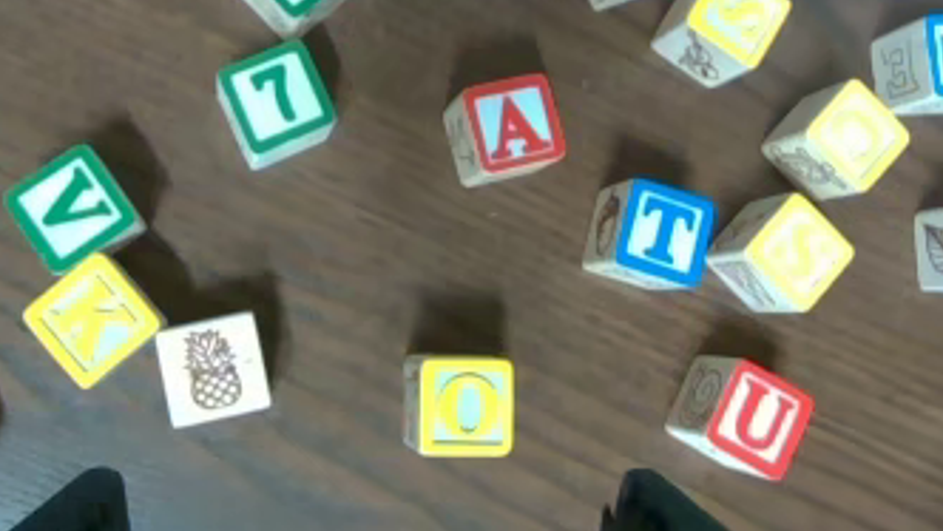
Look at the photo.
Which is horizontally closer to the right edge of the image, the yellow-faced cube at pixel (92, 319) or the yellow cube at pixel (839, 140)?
the yellow cube
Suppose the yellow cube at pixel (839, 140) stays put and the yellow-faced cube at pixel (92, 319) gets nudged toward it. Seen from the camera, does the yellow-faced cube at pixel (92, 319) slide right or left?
right
